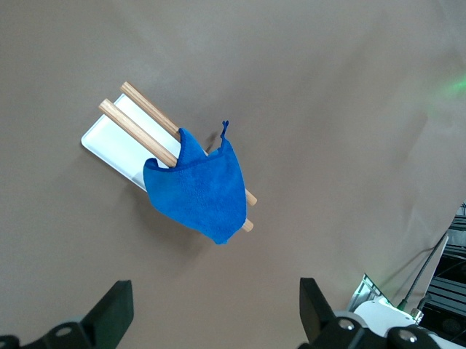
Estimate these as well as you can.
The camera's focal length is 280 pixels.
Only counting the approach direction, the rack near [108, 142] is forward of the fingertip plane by 26.2 centimetres.
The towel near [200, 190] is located 17.8 centimetres from the end effector's fingertips.
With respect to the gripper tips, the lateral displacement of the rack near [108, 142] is 17.8 centimetres left.
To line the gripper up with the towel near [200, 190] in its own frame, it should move 3.1 centimetres left and 3.2 centimetres up.
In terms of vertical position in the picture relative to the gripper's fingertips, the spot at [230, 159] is further up.
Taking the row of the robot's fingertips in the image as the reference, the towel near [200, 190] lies above it.
